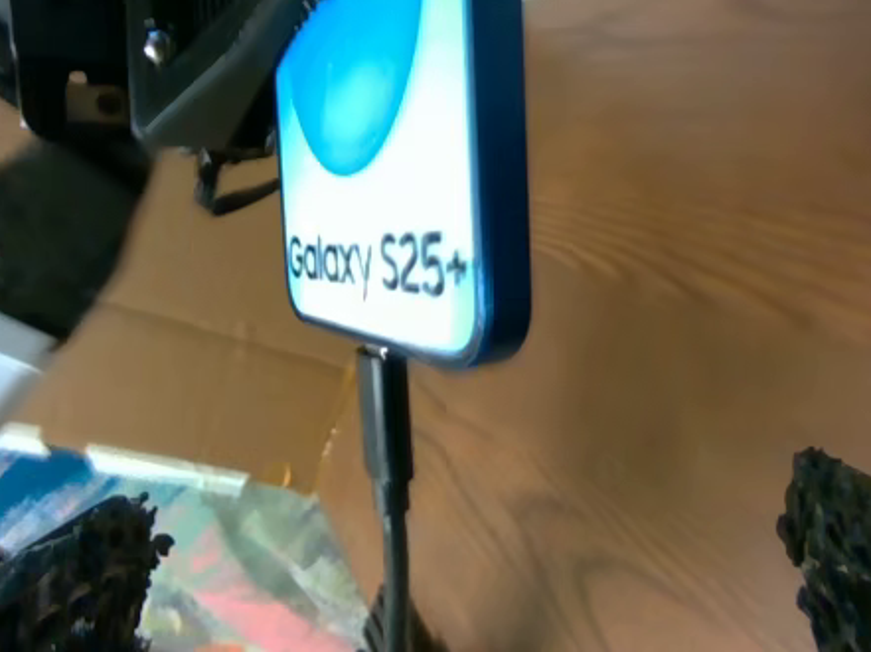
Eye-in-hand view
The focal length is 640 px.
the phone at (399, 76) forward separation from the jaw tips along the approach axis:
2.1 cm
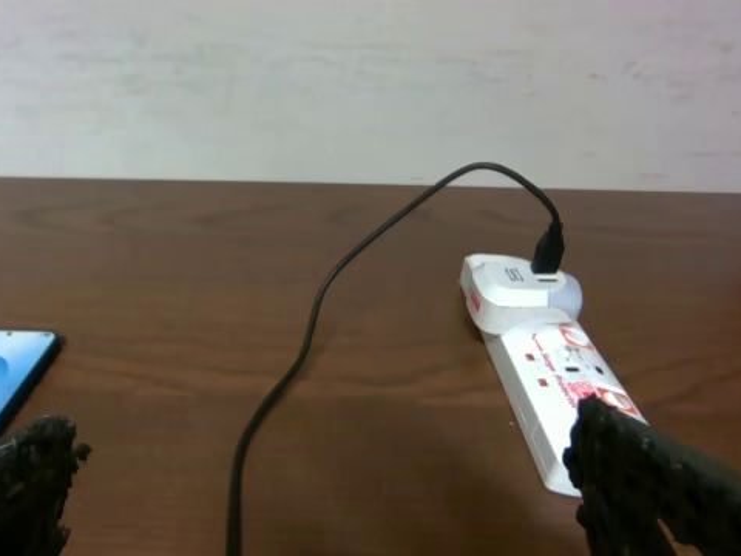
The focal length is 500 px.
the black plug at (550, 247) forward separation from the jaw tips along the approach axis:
23.7 cm
